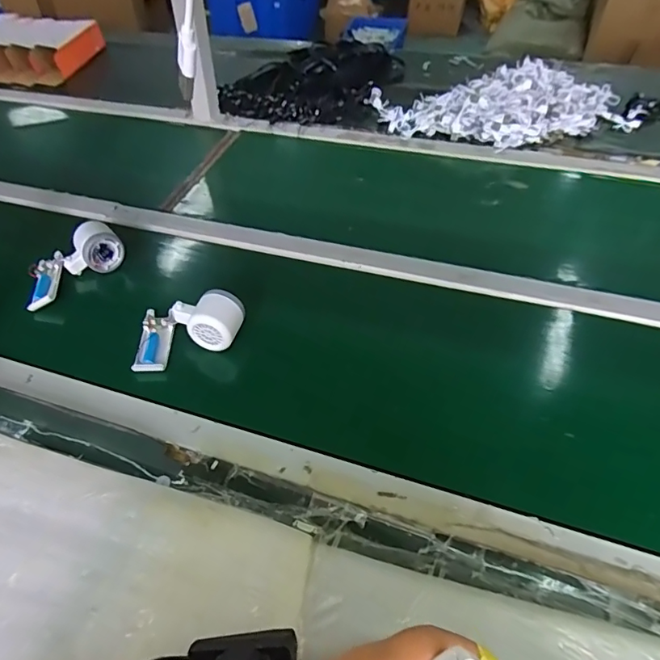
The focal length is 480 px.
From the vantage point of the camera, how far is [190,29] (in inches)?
36.06

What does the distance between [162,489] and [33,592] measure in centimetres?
14.1

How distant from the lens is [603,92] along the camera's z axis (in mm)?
1024

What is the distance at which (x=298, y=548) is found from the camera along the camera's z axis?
407 millimetres

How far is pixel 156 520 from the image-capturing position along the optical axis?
41.8cm

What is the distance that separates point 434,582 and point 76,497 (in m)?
0.347

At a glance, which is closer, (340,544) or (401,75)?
(340,544)

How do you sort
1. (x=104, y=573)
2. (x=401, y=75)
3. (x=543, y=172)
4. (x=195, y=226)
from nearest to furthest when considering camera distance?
(x=104, y=573) → (x=195, y=226) → (x=543, y=172) → (x=401, y=75)

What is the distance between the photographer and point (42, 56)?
4.004ft

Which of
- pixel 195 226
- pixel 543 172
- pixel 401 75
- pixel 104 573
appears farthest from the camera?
pixel 401 75

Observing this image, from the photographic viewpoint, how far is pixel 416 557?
416 millimetres

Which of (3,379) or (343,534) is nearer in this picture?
(343,534)

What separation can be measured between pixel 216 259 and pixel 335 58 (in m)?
0.647

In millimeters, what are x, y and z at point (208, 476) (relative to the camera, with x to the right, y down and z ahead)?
(-125, 150, 465)

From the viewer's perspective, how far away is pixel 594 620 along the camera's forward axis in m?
0.383

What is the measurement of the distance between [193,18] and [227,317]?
25.72 inches

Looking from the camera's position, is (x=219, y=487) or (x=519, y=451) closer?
(x=219, y=487)

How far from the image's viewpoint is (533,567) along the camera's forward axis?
0.410 metres

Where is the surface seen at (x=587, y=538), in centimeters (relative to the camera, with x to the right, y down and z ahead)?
(22.8, 18.8, 43.2)

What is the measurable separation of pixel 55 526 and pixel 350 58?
3.614 ft

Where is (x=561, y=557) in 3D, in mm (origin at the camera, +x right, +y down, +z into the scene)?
(201, 201, 420)

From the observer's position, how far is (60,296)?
0.656 meters

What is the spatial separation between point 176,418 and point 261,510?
14.6cm
